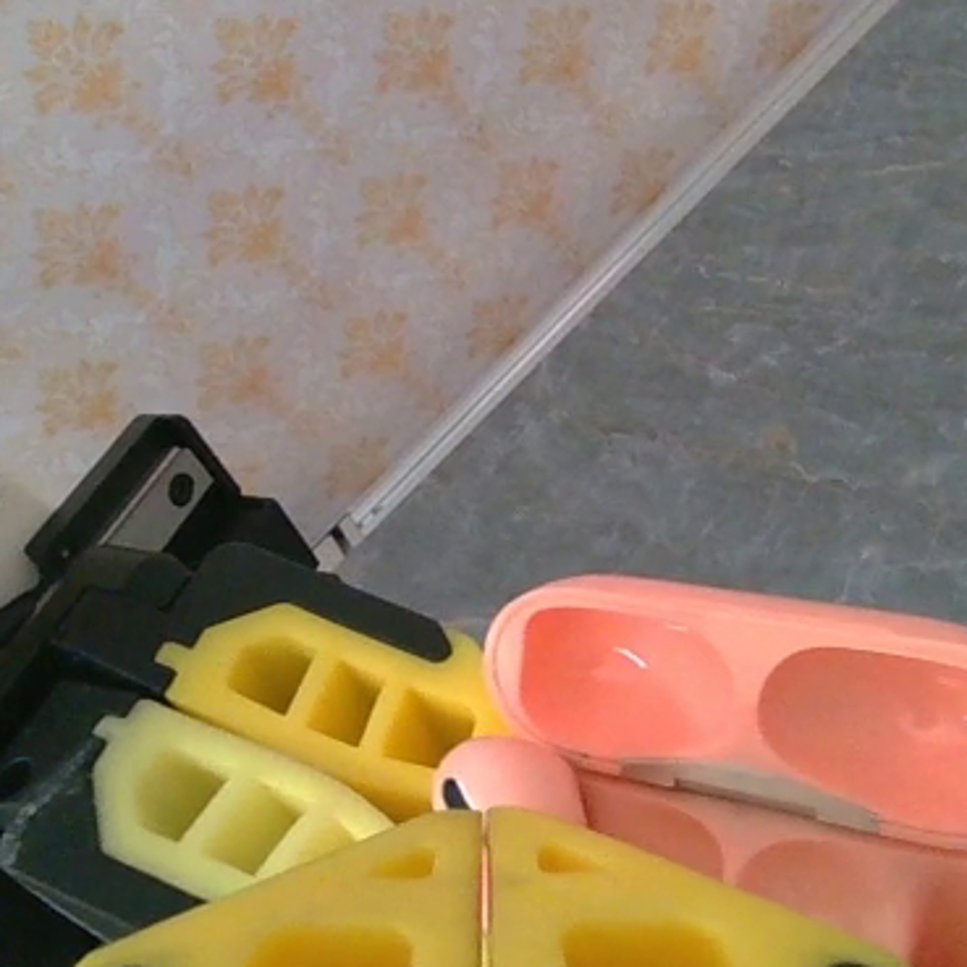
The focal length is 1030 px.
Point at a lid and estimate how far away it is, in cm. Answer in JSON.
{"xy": [887, 724], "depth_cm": 10.5}
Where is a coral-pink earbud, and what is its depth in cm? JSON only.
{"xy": [499, 771], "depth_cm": 10.7}
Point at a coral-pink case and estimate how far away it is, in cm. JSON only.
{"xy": [834, 758], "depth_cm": 10.5}
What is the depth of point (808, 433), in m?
0.501
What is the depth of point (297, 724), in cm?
13.7
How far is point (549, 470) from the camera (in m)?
0.588
